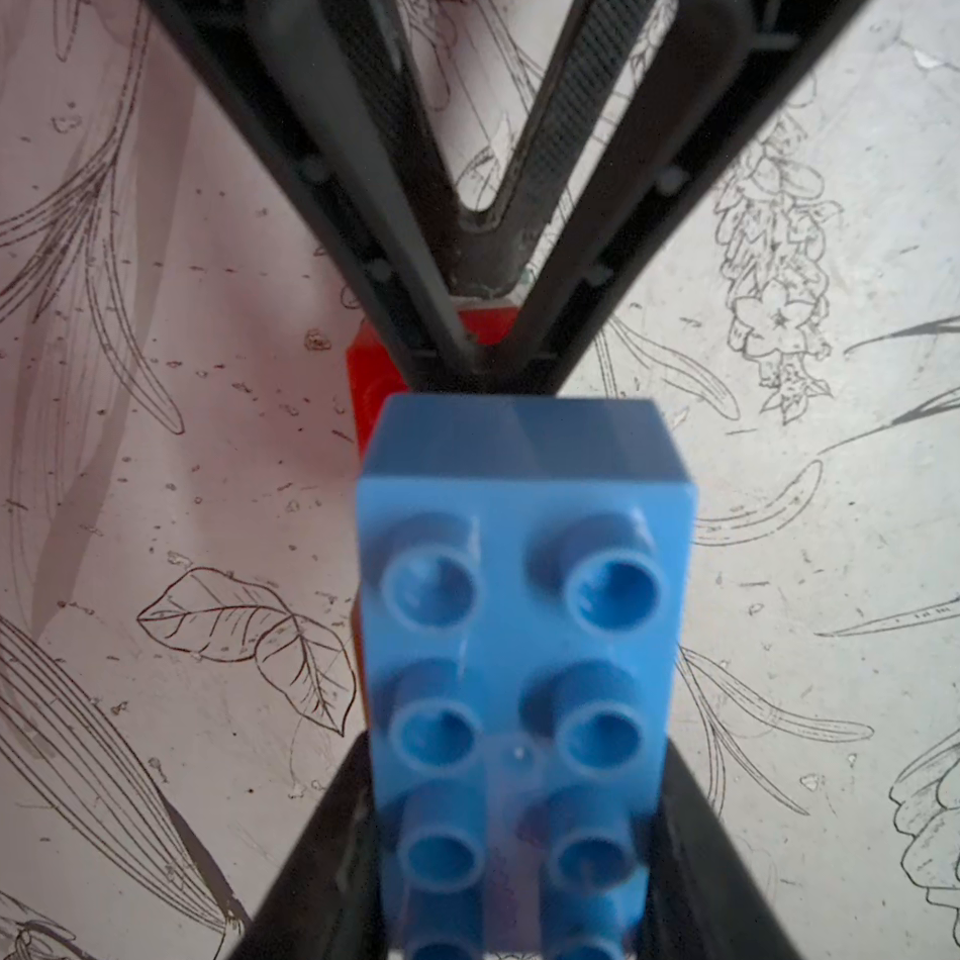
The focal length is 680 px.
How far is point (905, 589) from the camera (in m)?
0.190
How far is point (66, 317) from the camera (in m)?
0.162
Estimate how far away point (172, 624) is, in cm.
18.9
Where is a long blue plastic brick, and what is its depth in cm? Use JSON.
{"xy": [524, 510], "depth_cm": 6.1}
